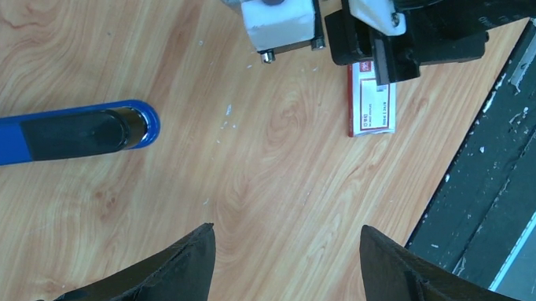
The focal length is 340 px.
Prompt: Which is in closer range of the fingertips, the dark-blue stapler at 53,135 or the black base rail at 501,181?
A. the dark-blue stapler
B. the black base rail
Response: A.

